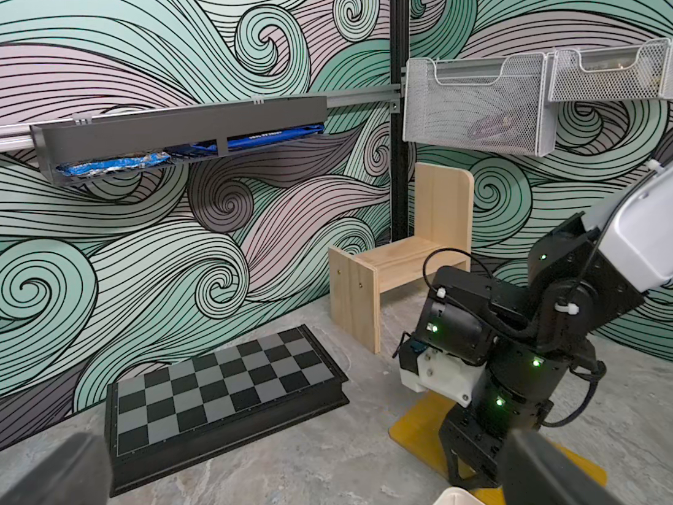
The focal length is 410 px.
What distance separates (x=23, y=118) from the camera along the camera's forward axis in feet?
1.613

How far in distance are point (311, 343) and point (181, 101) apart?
0.415 m

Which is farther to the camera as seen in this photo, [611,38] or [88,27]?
[611,38]

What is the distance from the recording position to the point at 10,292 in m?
0.533

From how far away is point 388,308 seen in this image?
0.816m

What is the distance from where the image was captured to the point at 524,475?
93mm

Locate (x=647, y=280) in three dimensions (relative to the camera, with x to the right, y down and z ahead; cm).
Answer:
(21.7, 1.7, 31.3)

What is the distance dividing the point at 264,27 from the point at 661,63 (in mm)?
575

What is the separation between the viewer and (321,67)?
78.7 centimetres

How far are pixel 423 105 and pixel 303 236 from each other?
0.344m

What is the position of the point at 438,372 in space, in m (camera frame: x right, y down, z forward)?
(0.108, 0.120, 0.470)

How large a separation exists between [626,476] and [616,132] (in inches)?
18.28

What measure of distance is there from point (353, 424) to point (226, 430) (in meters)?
0.165

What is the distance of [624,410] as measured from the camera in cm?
58.0

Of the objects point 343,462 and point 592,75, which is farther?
point 592,75

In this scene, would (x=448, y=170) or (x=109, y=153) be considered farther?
(x=448, y=170)

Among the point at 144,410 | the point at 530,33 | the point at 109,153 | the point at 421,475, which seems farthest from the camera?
the point at 530,33

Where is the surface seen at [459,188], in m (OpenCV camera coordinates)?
(0.212, -0.107, 0.736)

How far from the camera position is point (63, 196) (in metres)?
0.547

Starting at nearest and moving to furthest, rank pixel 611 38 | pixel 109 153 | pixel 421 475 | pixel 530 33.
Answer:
pixel 109 153 → pixel 421 475 → pixel 611 38 → pixel 530 33

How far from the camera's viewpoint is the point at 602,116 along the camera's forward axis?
2.255ft

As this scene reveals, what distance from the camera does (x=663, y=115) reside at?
0.635m

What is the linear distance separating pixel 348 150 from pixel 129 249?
0.480 metres
